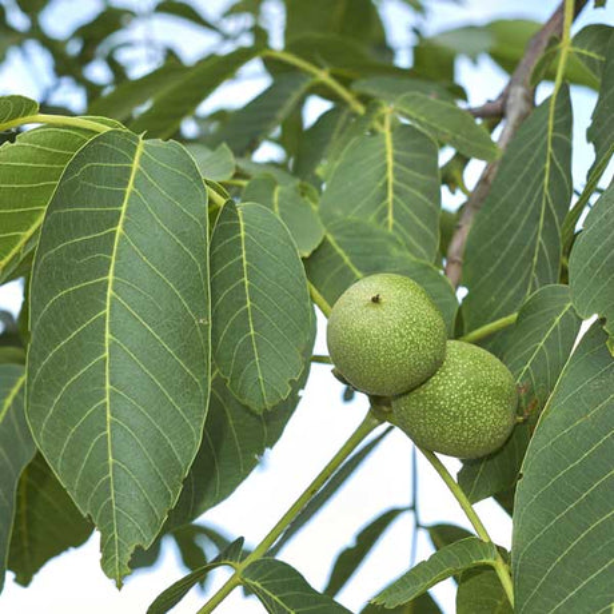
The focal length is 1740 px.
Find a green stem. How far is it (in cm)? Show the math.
Position in the image: (473, 521)
Endpoints: (417, 446), (513, 606)
Apparent size = √((513 − 417)² + (606 − 446)²) = 187 px
True size ≈ 6.5 cm
Depth = focal length × true size / apparent size = 1740 × 6.5 / 187 = 60.5 cm
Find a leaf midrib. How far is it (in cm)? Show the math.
Position in the image: (108, 342)
Endpoints: (116, 578), (140, 142)
Apparent size = √((140 − 116)² + (578 − 142)²) = 437 px
True size ≈ 14.8 cm
Depth = focal length × true size / apparent size = 1740 × 14.8 / 437 = 58.9 cm
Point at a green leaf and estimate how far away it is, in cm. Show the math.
Position in the image: (123, 334)
Endpoints: (115, 578), (127, 134)
Apparent size = √((127 − 115)² + (578 − 134)²) = 444 px
True size ≈ 14.5 cm
Depth = focal length × true size / apparent size = 1740 × 14.5 / 444 = 56.8 cm
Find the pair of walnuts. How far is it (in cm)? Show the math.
Position in the image: (421, 367)
Endpoints: (342, 295), (503, 442)
Apparent size = √((503 − 342)² + (442 − 295)²) = 218 px
True size ≈ 7.8 cm
Depth = focal length × true size / apparent size = 1740 × 7.8 / 218 = 62.3 cm
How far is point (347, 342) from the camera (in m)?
0.616
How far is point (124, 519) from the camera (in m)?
0.556
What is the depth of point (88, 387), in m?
0.563
